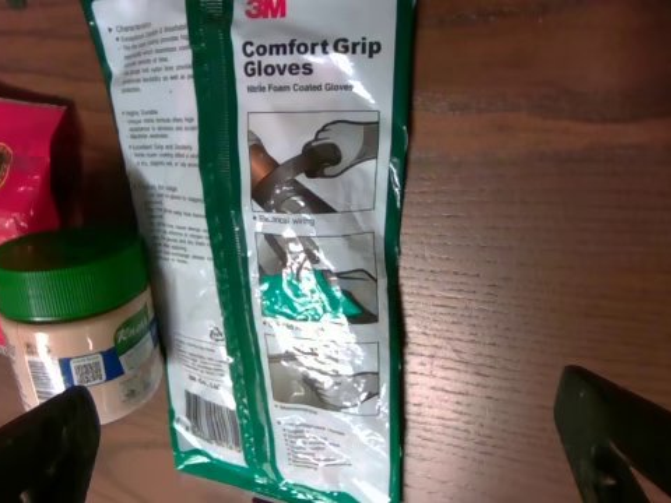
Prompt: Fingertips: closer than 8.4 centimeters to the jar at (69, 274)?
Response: no

